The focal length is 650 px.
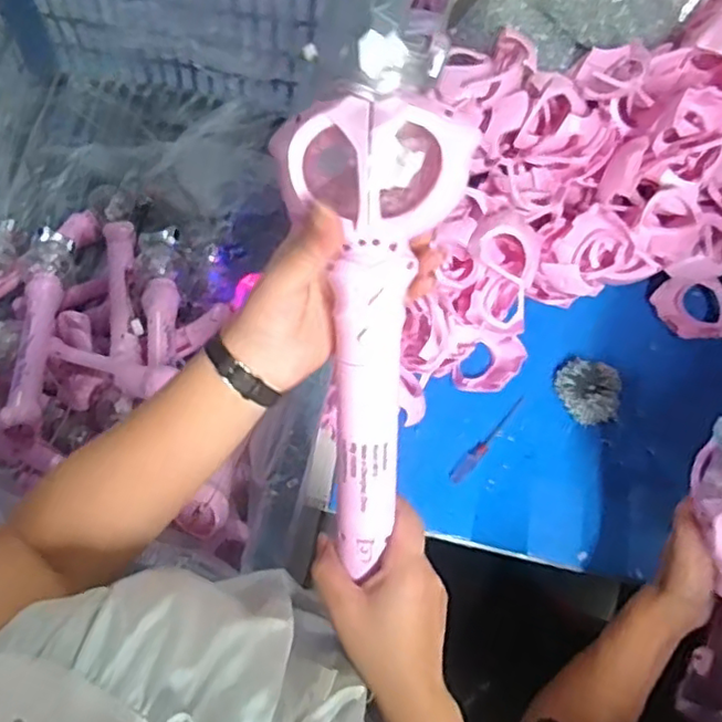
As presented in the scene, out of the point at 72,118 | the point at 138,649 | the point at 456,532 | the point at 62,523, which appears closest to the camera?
the point at 138,649

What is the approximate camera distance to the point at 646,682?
0.603m

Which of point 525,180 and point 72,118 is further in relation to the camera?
point 72,118

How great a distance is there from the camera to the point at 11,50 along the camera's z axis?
1.000 meters

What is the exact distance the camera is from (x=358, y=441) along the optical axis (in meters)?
0.390

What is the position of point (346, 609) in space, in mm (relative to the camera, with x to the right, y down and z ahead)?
(-12, 155, 402)

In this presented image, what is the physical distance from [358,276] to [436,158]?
69 millimetres

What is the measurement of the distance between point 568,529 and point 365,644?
36.8 cm

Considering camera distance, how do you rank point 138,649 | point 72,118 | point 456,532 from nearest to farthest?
1. point 138,649
2. point 456,532
3. point 72,118

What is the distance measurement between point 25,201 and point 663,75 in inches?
35.34

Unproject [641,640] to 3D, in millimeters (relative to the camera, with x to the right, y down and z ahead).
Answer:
(232, 242, 597)

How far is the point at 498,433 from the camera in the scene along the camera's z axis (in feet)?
2.352

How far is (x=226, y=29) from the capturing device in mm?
953

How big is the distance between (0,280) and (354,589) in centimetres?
80.0

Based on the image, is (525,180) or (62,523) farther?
(525,180)

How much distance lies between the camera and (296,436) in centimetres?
55.6

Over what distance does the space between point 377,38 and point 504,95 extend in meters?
0.430

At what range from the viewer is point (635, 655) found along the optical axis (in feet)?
1.956

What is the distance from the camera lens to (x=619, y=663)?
597mm

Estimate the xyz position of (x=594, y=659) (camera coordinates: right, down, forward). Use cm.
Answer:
(19.7, 26.5, 60.5)

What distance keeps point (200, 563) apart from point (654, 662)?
0.399 metres

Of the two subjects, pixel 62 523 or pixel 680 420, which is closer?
pixel 62 523

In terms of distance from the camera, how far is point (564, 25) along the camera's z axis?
75.6cm
